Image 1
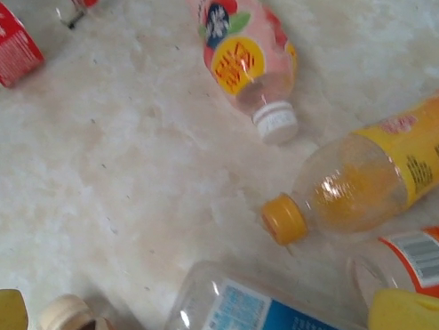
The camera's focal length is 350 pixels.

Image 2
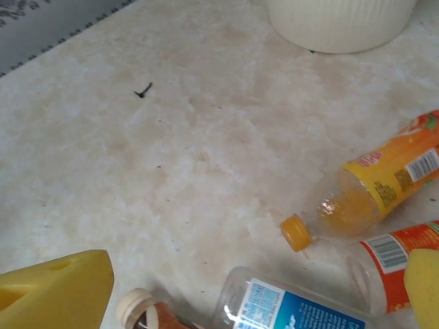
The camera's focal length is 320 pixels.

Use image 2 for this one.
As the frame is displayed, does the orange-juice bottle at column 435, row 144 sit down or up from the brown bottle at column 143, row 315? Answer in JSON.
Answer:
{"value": "up"}
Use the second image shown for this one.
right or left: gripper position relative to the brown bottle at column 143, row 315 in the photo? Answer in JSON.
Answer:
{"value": "right"}
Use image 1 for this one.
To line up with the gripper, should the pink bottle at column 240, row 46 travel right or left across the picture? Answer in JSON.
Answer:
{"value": "left"}
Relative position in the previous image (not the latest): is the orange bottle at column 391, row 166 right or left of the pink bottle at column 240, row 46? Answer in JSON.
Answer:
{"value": "right"}
